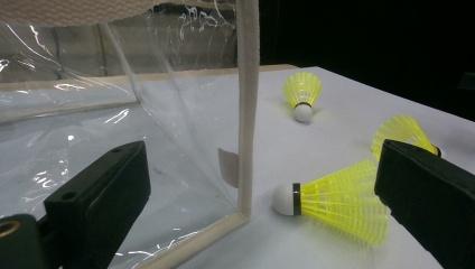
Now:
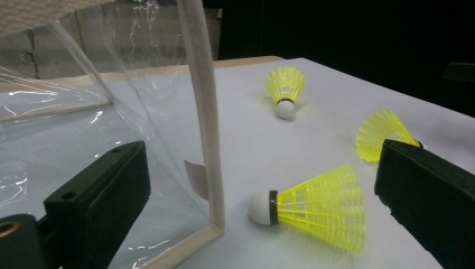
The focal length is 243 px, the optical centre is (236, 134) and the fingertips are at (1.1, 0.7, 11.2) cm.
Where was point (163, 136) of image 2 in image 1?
[196, 129]
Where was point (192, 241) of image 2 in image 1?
[218, 227]
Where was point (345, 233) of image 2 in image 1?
[367, 223]
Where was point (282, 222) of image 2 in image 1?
[305, 213]
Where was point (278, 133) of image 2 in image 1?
[296, 135]
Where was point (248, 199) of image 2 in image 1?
[272, 191]
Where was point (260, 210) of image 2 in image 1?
[284, 200]
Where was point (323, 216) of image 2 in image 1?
[345, 206]
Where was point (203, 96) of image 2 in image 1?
[246, 96]
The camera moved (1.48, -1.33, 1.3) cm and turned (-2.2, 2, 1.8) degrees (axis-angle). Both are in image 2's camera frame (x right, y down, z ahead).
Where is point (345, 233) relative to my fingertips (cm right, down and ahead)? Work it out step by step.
In image 1: (367, 223)
Lens distortion: small
Corrected for the turn = (367, 223) rotated by (2.2, -2, -1.8) degrees = (357, 207)
Parallax in y = 207 - 233 = -26 px
Pixels from centre = 207 - 134 = 73 px
Depth = (focal length * move down - pixels from centre * move ahead) / parallax = (243 * (-1.33) - 73 * 1.3) / (-26) = (-323.19 - 94.9) / (-26) = -418.09 / (-26) = 16.1 cm
Right of the camera ≈ 7.3 cm
Down from the camera ≈ 6.7 cm
From the fingertips = (right, down, depth) - fingertips = (7.3, 6.7, 16.1) - (1.1, 0.7, 11.2) = (6.2, 6.0, 4.9) cm
Between the fingers? no
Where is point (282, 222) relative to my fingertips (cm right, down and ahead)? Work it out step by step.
In image 1: (305, 213)
Lens distortion: small
Corrected for the turn = (305, 213) rotated by (2.2, -2, -1.8) degrees = (297, 200)
Parallax in y = 200 - 222 = -22 px
Pixels from centre = 200 - 134 = 66 px
Depth = (focal length * move down - pixels from centre * move ahead) / parallax = (243 * (-1.33) - 66 * 1.3) / (-22) = (-323.19 - 85.8) / (-22) = -408.99 / (-22) = 18.6 cm
Right of the camera = (x - centre x) * depth / focal length = (282 - 236) * 18.6 / 243 = 3.5 cm
Down from the camera = (y - centre y) * depth / focal length = (222 - 134) * 18.6 / 243 = 6.7 cm
From the fingertips = (right, down, depth) - fingertips = (3.5, 6.7, 18.6) - (1.1, 0.7, 11.2) = (2.4, 6.0, 7.4) cm
Between the fingers? no
